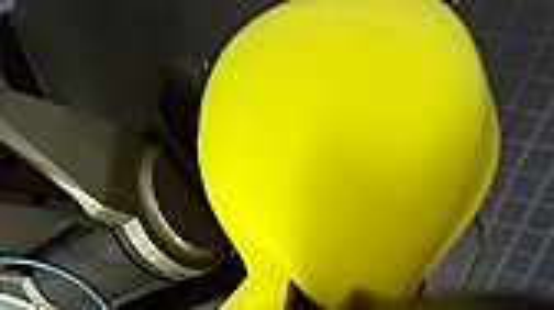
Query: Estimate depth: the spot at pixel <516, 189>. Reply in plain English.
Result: Along the camera's viewing axis, the spot at pixel <516, 189> is 19.8 in out.
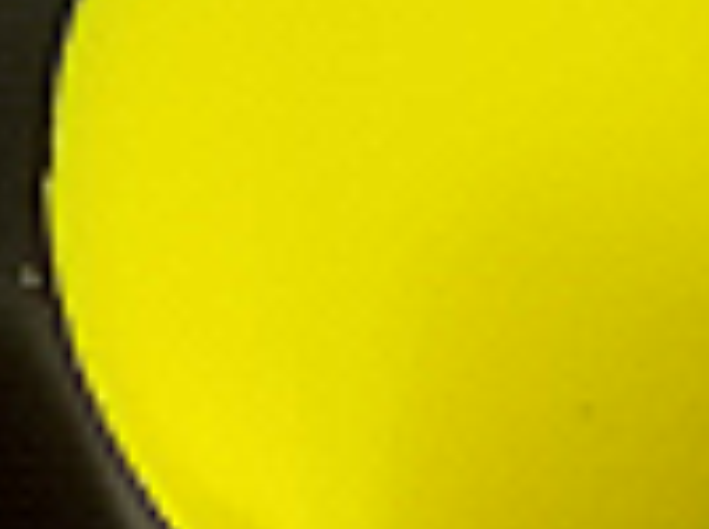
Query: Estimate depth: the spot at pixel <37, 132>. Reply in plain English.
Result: Along the camera's viewing axis, the spot at pixel <37, 132> is 11.9 in out.
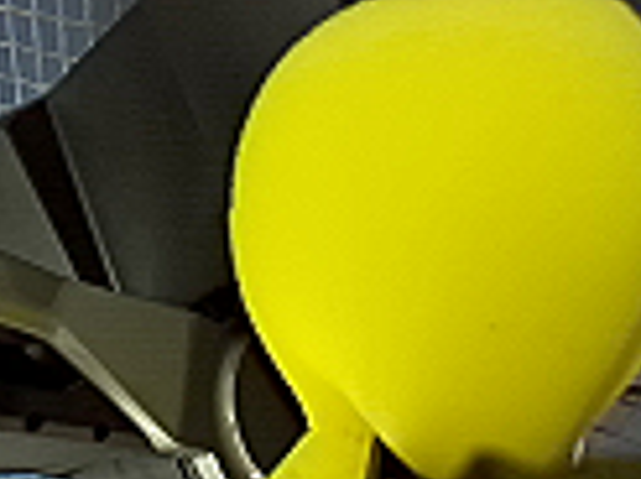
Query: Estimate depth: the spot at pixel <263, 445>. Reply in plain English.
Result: Along the camera's viewing axis, the spot at pixel <263, 445> is 10.2 in out.
